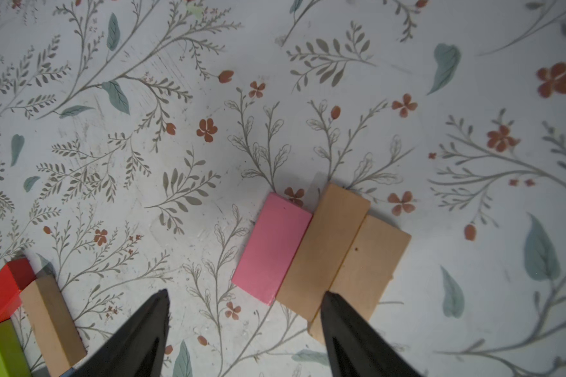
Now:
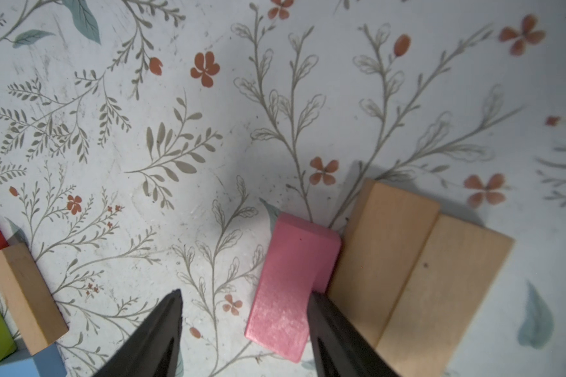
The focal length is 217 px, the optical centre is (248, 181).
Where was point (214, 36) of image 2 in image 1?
[212, 108]
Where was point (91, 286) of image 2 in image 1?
[111, 308]
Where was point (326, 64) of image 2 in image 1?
[289, 125]
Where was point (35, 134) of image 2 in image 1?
[71, 182]
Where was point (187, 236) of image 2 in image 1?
[194, 255]
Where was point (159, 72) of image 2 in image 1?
[173, 133]
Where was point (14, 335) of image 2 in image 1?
[32, 367]
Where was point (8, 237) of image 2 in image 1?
[37, 271]
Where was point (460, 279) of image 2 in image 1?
[389, 265]
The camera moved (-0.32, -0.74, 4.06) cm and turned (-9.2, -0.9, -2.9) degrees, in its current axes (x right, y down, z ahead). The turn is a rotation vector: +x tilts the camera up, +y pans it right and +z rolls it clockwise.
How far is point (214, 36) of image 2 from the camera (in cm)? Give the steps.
Same point in image 1: (212, 108)
Lens distortion: small, but non-square pixels can throw off triangulation
Estimated depth ≈ 11.3 cm
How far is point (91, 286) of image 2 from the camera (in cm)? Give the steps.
Same point in image 1: (111, 308)
Lens distortion: small, but non-square pixels can throw off triangulation
Estimated depth ≈ 15.7 cm
